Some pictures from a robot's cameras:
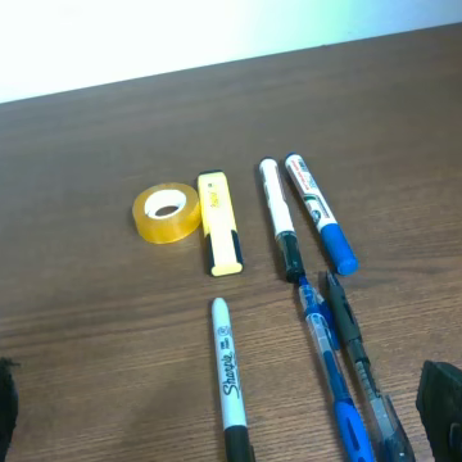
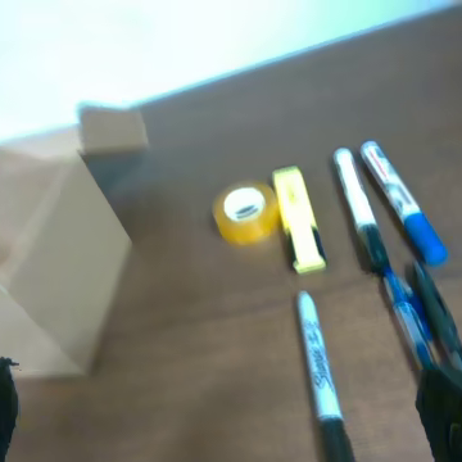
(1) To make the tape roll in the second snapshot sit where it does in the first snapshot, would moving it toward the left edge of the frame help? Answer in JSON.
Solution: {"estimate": "yes"}
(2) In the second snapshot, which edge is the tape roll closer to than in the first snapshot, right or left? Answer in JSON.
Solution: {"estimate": "right"}
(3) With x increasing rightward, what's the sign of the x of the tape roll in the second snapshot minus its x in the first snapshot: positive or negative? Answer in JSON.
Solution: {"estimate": "positive"}
